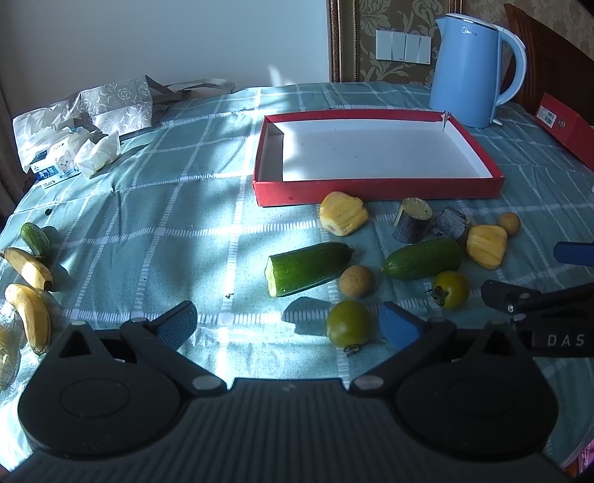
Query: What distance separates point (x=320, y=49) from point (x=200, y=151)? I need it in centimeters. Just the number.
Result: 49.4
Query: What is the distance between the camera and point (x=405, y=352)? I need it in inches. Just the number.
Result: 2.9
